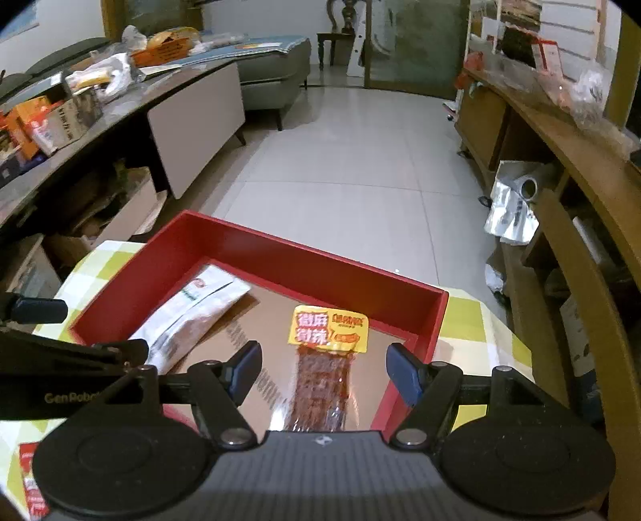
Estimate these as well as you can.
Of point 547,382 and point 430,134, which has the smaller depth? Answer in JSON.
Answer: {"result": "point 547,382"}
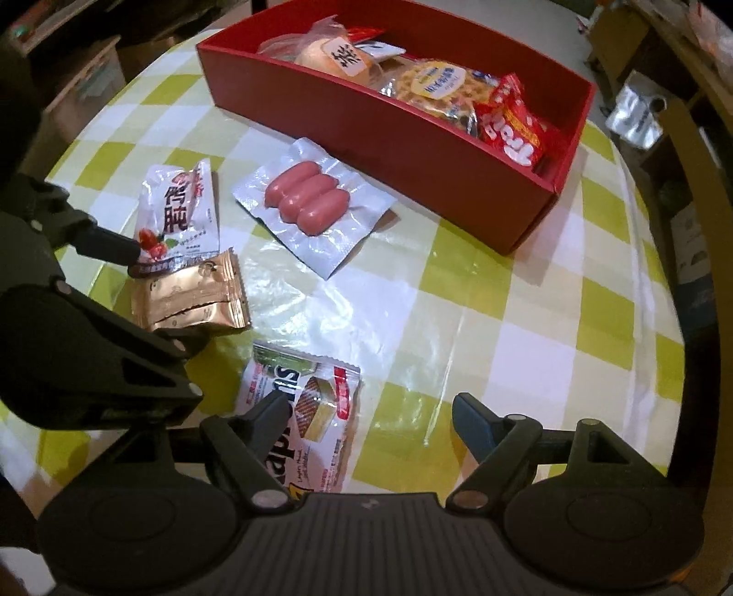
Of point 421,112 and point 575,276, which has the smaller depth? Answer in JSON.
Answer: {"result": "point 421,112"}
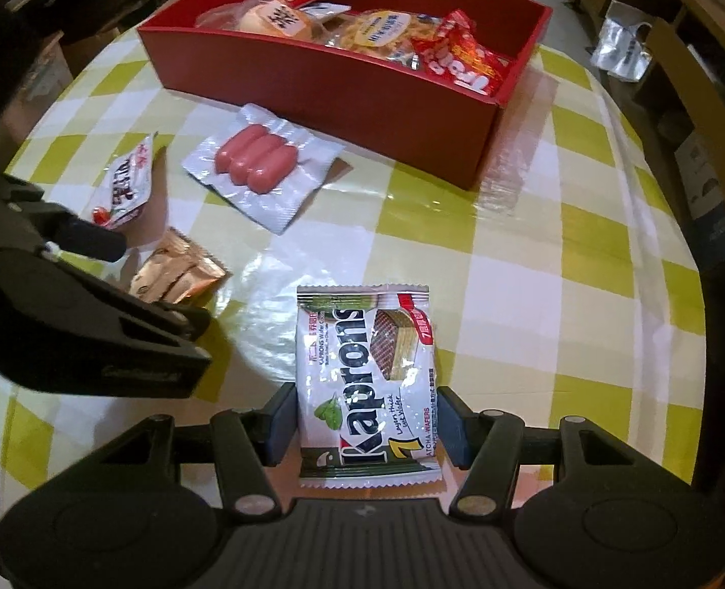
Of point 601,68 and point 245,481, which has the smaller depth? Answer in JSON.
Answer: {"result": "point 245,481"}
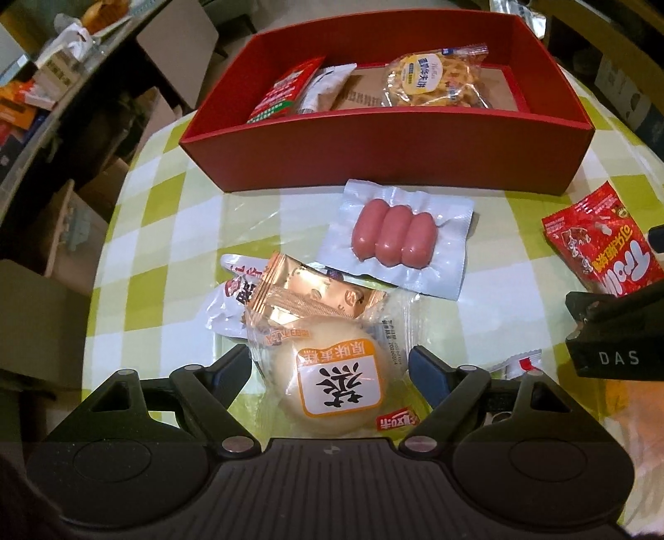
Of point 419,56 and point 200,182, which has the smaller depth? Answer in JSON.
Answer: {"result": "point 419,56"}
